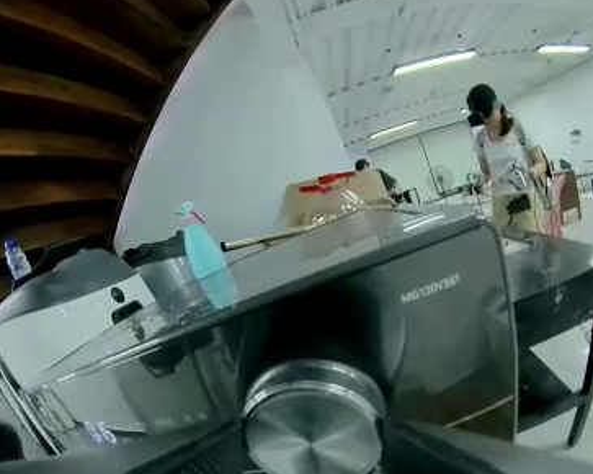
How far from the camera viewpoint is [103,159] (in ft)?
4.480

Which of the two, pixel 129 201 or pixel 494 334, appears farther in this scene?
pixel 129 201

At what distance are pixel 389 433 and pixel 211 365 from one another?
8.3 centimetres

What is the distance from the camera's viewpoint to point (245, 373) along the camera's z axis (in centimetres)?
9.8

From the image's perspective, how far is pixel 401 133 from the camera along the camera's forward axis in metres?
5.495

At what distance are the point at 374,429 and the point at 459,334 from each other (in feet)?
0.178

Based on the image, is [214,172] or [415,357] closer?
[415,357]

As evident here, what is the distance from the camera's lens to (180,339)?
104mm

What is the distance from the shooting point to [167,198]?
1654 millimetres

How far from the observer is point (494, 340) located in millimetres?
85

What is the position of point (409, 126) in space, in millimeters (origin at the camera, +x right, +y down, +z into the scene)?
(2509, -2625, 5360)

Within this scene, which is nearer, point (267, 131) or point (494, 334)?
point (494, 334)

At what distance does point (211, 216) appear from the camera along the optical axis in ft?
5.397

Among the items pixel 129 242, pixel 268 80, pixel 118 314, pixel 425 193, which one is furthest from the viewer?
pixel 425 193

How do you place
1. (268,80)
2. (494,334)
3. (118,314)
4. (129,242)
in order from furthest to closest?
(129,242)
(268,80)
(118,314)
(494,334)

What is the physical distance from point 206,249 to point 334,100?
411.1 cm

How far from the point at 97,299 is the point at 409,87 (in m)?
5.069

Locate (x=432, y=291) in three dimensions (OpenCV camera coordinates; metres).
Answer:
(0.054, 0.020, 0.089)

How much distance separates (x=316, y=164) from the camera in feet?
5.204

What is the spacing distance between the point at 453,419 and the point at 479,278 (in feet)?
0.239

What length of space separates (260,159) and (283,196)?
0.276 metres

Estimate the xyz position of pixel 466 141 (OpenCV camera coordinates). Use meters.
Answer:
(4.051, -2.536, 5.343)

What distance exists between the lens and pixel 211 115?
1.544 m
